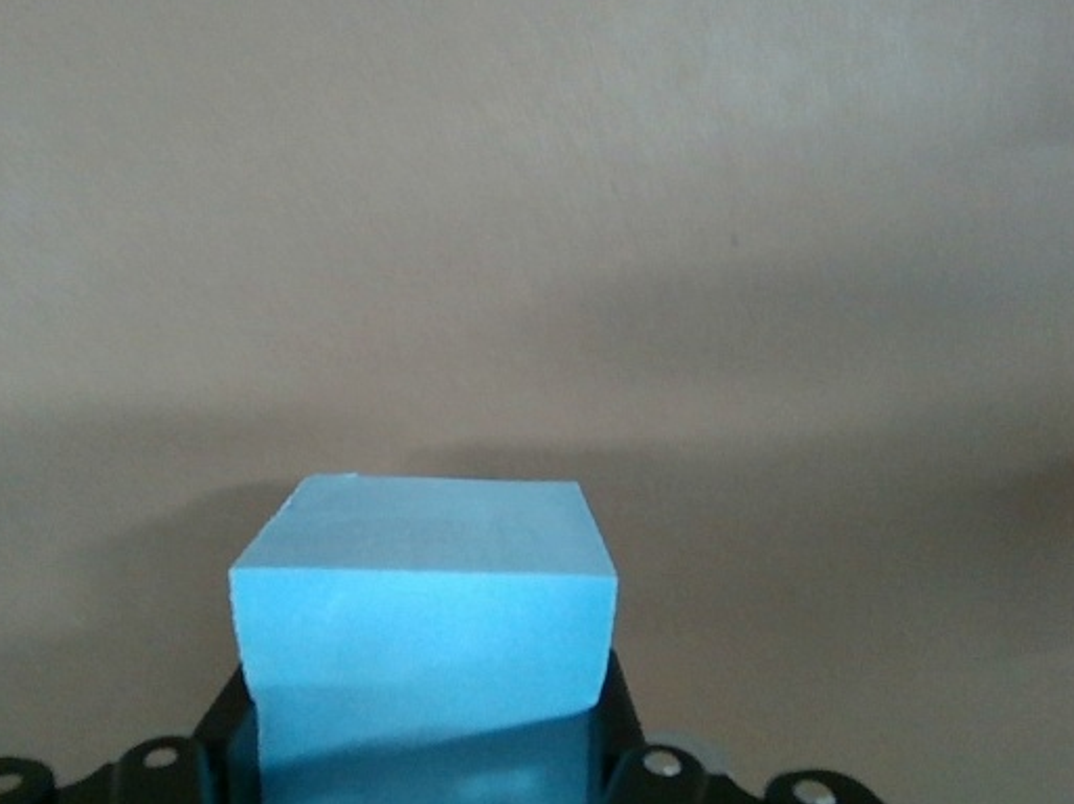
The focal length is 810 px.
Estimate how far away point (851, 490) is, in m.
0.25
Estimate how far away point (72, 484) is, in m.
0.21
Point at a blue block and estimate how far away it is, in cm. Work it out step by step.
Position in the image: (423, 620)
Opposite edges: (250, 688), (599, 688)
Size in the image = 599 - 250 = 349 px
Actual size ≈ 5.6 cm
Distance from the camera = focal length × actual size / size in the image = 810 × 5.6 / 349 = 13.0 cm
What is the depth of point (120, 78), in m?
0.20
